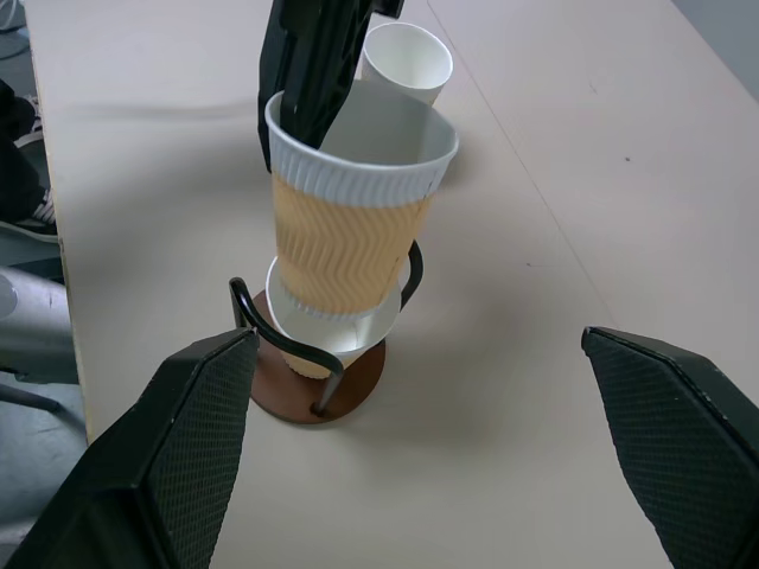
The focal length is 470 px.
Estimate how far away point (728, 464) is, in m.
0.062
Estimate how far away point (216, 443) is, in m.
0.077
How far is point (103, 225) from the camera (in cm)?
33.2
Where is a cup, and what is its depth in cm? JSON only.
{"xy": [354, 196], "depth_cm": 15.5}
